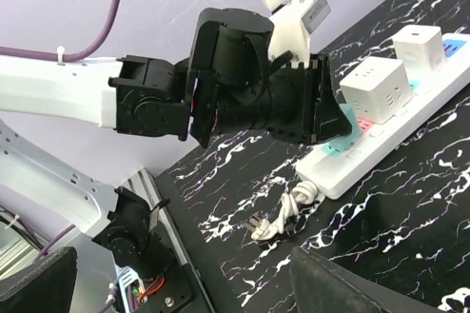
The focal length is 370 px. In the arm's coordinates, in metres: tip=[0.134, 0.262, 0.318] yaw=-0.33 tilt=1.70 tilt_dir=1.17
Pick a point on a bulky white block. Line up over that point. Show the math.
Bulky white block: at (376, 88)
Going straight down, the gripper lands: below the picture
Gap right in the picture ~ 0.159 m
Gap up in the picture ~ 0.348 m
Picture right, in the arm's axes = (cos(yaw), sin(yaw)) = (cos(-0.33), sin(-0.33)) = (0.946, -0.324)
Picture up, in the arm's axes = (-sin(yaw), cos(yaw)) = (0.324, 0.946)
Move = gap right * picture right + gap up * picture up = 0.159 * (0.946, -0.324) + 0.348 * (0.324, 0.946) = (0.263, 0.278) m
Goal = tip + move = (0.134, 0.262) + (0.263, 0.278) = (0.397, 0.540) m
Distance to move = sqrt(0.263**2 + 0.278**2) = 0.383 m
Lined up to begin with (within 0.02 m)? 0.383 >= 0.02, so no
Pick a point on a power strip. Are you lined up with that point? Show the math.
Power strip: at (336, 170)
Going straight down, the gripper lands: below the picture
Gap right in the picture ~ 0.075 m
Gap up in the picture ~ 0.307 m
Picture right, in the arm's axes = (cos(yaw), sin(yaw)) = (cos(-0.33), sin(-0.33)) = (0.946, -0.324)
Picture up, in the arm's axes = (-sin(yaw), cos(yaw)) = (0.324, 0.946)
Move = gap right * picture right + gap up * picture up = 0.075 * (0.946, -0.324) + 0.307 * (0.324, 0.946) = (0.170, 0.266) m
Goal = tip + move = (0.134, 0.262) + (0.170, 0.266) = (0.304, 0.528) m
Distance to move = sqrt(0.170**2 + 0.266**2) = 0.316 m
Lined up (within 0.02 m)? 0.316 >= 0.02, so no
